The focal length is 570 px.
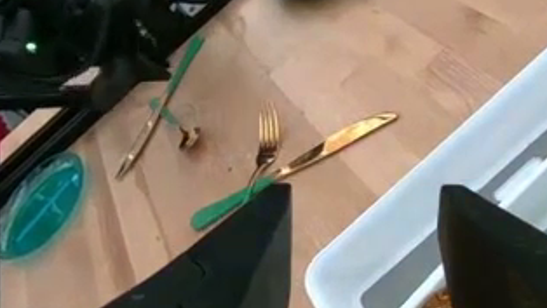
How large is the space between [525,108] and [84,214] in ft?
1.735

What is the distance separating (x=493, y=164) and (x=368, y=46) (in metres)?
0.214

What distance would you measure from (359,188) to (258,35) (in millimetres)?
305

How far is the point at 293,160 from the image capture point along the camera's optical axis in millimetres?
543

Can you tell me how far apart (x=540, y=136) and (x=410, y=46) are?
0.178 meters

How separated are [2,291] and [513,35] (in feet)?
2.131

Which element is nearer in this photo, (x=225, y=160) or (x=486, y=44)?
(x=486, y=44)

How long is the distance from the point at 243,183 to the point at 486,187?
0.817 ft

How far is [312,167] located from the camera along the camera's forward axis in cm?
52.3

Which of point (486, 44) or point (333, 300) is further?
point (486, 44)

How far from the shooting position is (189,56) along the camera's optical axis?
0.776 metres

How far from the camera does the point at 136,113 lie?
772 millimetres

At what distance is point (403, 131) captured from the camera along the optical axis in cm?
48.3

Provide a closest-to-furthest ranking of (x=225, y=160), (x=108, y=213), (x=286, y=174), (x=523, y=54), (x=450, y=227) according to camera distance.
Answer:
(x=450, y=227) < (x=523, y=54) < (x=286, y=174) < (x=225, y=160) < (x=108, y=213)

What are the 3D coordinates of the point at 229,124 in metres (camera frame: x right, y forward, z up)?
(-0.049, 0.639, 0.034)

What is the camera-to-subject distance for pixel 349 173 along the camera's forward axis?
494mm

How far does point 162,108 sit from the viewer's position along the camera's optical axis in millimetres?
739

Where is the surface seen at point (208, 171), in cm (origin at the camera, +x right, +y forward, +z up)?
(-6.9, 61.3, -1.7)

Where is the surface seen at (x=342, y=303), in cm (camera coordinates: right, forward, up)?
(4.9, 40.5, -10.5)

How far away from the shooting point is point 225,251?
0.250 ft

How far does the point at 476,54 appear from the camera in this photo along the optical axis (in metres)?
0.479

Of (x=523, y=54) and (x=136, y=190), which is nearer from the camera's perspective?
(x=523, y=54)

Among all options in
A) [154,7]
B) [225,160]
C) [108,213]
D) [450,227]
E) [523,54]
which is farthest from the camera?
[154,7]
